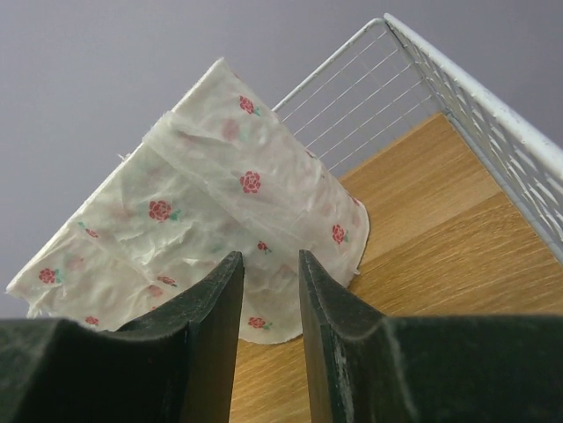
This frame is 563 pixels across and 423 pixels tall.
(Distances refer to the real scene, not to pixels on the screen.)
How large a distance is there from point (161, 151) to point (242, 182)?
3.5 centimetres

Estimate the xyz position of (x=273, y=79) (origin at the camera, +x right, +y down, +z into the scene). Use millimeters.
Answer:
(-11, -141, 365)

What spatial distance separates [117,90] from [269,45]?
0.584 ft

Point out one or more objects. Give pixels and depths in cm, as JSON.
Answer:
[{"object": "speckled roll", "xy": [221, 221], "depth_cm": 14.6}]

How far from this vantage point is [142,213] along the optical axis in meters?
0.141

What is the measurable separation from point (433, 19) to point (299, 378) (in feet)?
1.047

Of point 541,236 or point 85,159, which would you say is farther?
point 85,159

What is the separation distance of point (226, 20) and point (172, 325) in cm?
34.2

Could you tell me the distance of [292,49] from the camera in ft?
1.132

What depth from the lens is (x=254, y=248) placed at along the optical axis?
6.02 inches

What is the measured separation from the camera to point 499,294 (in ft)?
0.375

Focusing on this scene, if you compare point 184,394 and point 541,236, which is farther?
point 541,236

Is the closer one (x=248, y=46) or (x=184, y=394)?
(x=184, y=394)

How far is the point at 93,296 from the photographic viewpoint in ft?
0.669

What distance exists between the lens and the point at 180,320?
7.7 centimetres

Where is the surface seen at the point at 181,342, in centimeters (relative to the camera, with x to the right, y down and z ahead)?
(-1.8, 2.3, 6.1)

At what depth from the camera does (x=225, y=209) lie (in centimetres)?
14.4

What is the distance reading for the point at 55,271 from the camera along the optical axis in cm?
19.3
